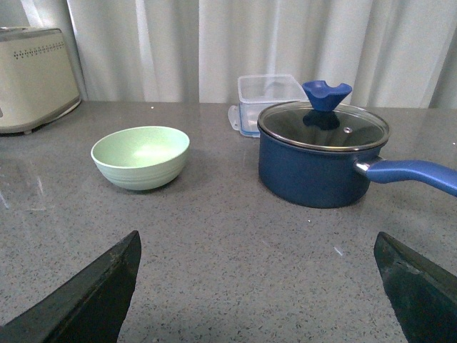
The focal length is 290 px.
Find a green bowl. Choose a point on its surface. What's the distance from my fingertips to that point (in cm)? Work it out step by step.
Where the fingertips would meet: at (251, 238), depth ≈ 10.0 cm
Green bowl: at (140, 158), depth ≈ 45.2 cm
Forward = object depth − fingertip depth = 45.2 − 10.0 = 35.2 cm
Right of the fingertips ≈ -14.9 cm
Down from the fingertips ≈ -4.8 cm
Straight-line distance = √(forward² + right² + down²) = √(35.2² + (-14.9)² + (-4.8)²) = 38.5 cm
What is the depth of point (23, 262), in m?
0.29
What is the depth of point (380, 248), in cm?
9.7
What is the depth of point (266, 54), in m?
0.70
